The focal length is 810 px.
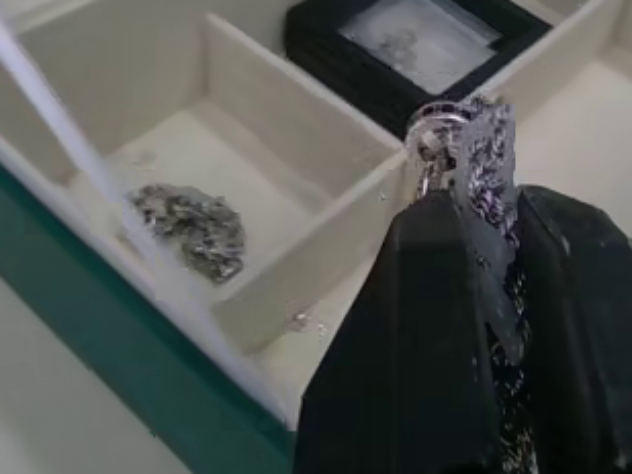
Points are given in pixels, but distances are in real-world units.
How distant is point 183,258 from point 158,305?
0.221 ft

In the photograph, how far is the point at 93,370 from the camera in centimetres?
21.1

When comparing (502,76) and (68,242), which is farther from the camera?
(502,76)

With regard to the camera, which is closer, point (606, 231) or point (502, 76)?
point (606, 231)

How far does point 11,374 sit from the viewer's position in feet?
0.695

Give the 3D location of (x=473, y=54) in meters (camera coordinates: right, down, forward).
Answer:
(0.055, -0.064, 0.277)

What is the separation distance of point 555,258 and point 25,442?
0.160m

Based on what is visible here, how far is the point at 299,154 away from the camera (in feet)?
0.809

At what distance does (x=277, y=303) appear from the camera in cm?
20.5

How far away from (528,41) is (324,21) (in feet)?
0.231

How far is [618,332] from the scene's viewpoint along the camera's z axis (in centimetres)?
6.6

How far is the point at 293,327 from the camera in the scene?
217 mm

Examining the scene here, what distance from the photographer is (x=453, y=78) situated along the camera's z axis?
0.269 m

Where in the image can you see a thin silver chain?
(467, 150)

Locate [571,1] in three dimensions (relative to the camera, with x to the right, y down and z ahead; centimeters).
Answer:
(9.5, -8.7, 28.4)

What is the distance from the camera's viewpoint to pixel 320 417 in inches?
2.65

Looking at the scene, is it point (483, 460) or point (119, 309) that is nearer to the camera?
point (483, 460)

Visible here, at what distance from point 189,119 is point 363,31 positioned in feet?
0.228
